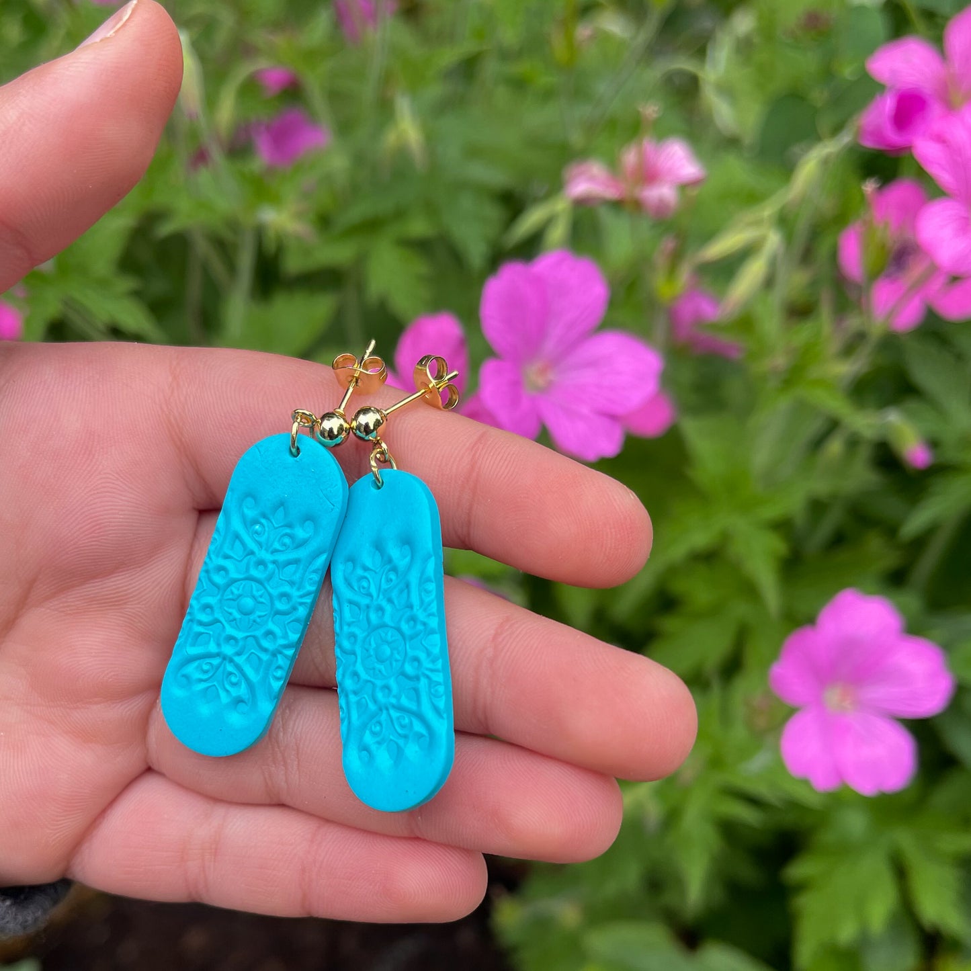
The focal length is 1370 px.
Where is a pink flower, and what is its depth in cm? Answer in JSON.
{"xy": [562, 355], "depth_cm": 22.5}
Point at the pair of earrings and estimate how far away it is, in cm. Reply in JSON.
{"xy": [367, 597], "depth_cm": 19.2}
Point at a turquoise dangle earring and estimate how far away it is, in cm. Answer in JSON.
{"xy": [392, 621], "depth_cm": 18.9}
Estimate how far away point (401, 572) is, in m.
0.190
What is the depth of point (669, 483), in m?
0.262
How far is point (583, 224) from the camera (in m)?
0.289
